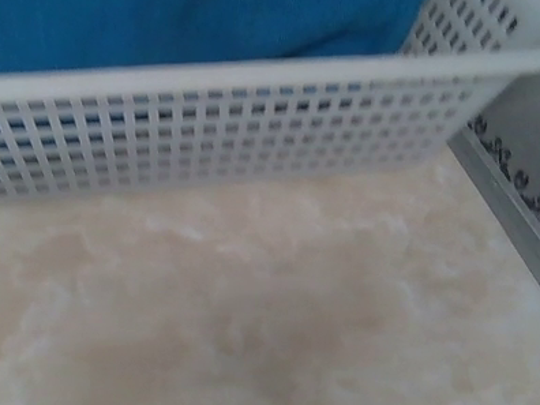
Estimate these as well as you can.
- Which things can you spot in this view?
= A white perforated basket, blue material inside it, a beige marbled surface, and a grey edge next to a dark-patterned panel.
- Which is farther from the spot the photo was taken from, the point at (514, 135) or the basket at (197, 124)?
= point at (514, 135)
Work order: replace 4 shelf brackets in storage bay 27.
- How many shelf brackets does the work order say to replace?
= 4 shelf brackets
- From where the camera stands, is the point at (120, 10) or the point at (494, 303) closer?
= point at (120, 10)
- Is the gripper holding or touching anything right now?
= No gripper or held object is visible
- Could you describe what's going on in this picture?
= A white plastic container with a grid of holes in its sides sits on a beige, marbled surface, with something blue inside it. On the right is a grey strip beside a lighter panel with a dark decorative pattern. The picture is a little blurry, and no people can be seen.
